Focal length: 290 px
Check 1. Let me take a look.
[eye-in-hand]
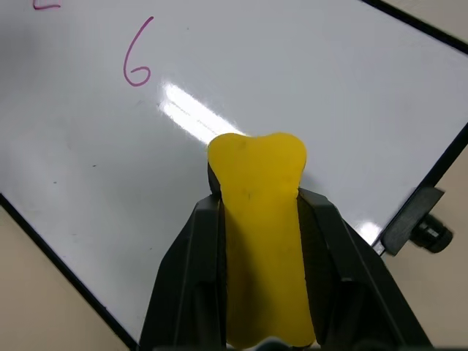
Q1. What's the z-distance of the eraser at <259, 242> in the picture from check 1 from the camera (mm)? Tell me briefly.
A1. 89 millimetres.

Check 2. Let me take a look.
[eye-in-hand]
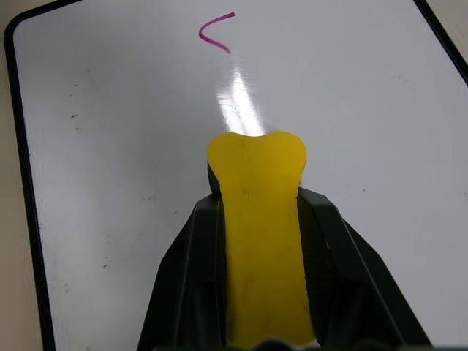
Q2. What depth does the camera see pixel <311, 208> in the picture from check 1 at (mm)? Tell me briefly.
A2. Roughly 82 millimetres.

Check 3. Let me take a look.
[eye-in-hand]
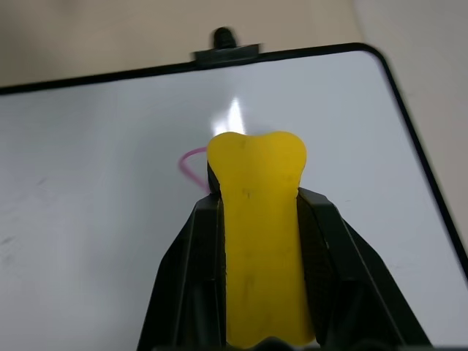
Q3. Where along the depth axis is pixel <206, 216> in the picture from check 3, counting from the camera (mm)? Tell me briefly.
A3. Roughly 79 millimetres.

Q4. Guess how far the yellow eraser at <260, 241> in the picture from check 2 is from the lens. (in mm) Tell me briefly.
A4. Around 84 millimetres.

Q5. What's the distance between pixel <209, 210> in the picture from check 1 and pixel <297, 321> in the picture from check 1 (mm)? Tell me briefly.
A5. Estimated: 41 millimetres.

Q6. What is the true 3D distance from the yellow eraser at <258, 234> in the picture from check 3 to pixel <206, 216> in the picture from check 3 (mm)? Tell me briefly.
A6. Estimated: 19 millimetres.

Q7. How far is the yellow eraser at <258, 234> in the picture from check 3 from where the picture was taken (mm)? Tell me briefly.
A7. The depth is 87 millimetres.

